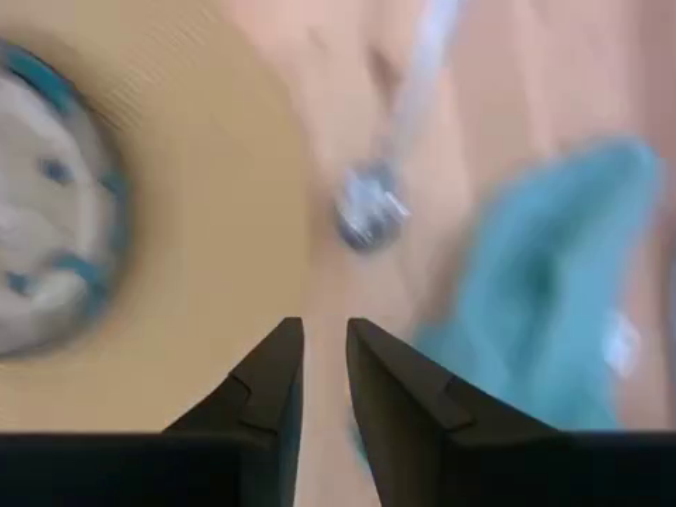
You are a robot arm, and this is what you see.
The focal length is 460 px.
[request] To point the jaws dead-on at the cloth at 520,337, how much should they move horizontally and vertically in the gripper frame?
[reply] Right: 134 millimetres and down: 85 millimetres
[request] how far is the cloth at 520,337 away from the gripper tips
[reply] About 212 millimetres
